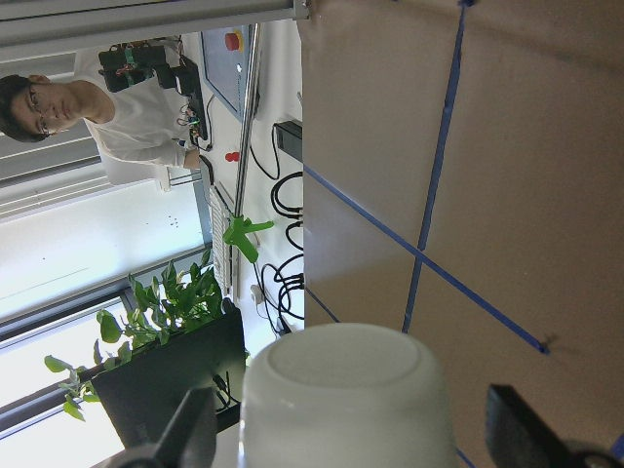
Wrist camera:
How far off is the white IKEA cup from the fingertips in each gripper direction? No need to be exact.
0.00 metres to the left, 0.02 metres up, 0.05 metres back
